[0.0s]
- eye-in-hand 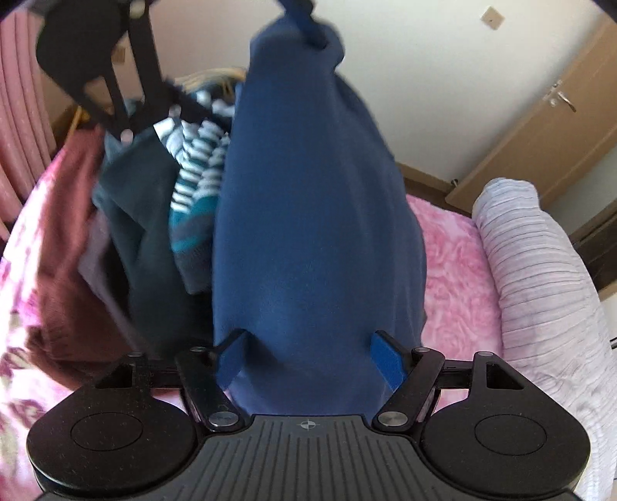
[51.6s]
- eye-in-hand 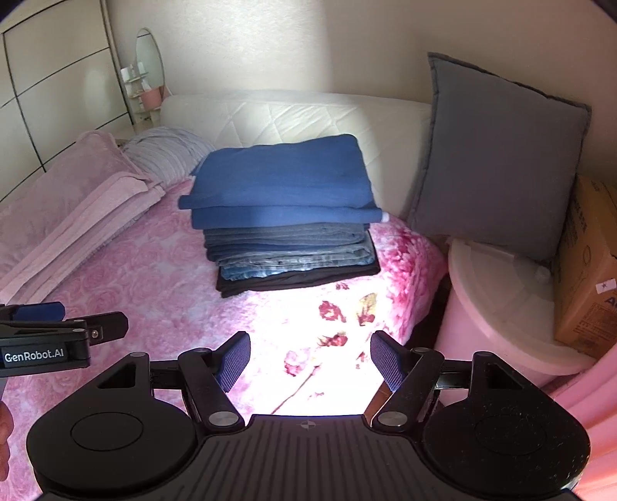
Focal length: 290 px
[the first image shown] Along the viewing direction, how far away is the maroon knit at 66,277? Estimated at 186 mm.
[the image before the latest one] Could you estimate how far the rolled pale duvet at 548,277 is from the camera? Somewhere near 370 mm.
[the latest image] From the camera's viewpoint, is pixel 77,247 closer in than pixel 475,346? No.
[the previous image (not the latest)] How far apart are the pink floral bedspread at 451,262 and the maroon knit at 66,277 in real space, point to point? Straight line: 523 mm.
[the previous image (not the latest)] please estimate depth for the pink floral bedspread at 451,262 It's about 448 mm away.
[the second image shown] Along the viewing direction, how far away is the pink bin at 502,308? 463 mm from the camera.
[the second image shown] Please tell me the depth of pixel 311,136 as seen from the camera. Roughly 812 mm from the viewpoint.
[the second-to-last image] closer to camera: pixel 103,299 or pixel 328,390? Pixel 328,390, by the look of it.
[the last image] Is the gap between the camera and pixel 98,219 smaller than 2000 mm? Yes.
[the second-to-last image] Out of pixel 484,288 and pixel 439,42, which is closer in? Pixel 484,288 is closer.
